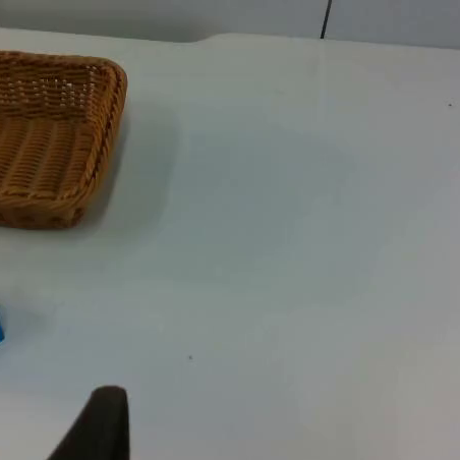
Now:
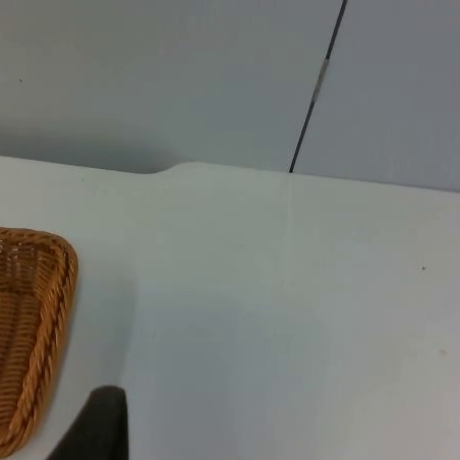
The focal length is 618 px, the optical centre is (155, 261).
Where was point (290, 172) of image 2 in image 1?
[321, 38]
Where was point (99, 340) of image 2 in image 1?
[146, 158]
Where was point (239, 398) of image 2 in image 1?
[277, 195]
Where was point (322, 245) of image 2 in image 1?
[351, 90]
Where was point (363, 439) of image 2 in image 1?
[394, 221]
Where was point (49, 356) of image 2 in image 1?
[104, 147]
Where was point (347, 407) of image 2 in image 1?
[378, 200]
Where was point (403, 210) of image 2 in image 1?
[427, 64]
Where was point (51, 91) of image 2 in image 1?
out of view
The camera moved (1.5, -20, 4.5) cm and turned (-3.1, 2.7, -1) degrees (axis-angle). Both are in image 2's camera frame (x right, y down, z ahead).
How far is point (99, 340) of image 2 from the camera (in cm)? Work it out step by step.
Match in image 1: (146, 158)
Lens distortion: small
Without the rotation = (146, 158) rotated by (3.1, -2.7, 1) degrees = (119, 123)
Disparity in y = 123 - 340 = -217 px
Pixels from centre = 123 - 261 = -138 px
Depth = (focal length * move down - pixels from centre * move ahead) / disparity = (618 * (-20) - (-138) * 4.5) / (-217) = (-12360 - (-621)) / (-217) = -11739 / (-217) = 54.1 cm
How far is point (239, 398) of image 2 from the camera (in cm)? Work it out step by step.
Match in image 1: (277, 195)
Lens distortion: small
Without the rotation = (277, 195) rotated by (3.1, -2.7, 1) degrees = (249, 164)
Disparity in y = 164 - 398 = -234 px
Pixels from centre = 164 - 261 = -97 px
Depth = (focal length * move down - pixels from centre * move ahead) / disparity = (618 * (-20) - (-97) * 4.5) / (-234) = (-12360 - (-436.5)) / (-234) = -11923.5 / (-234) = 51.0 cm
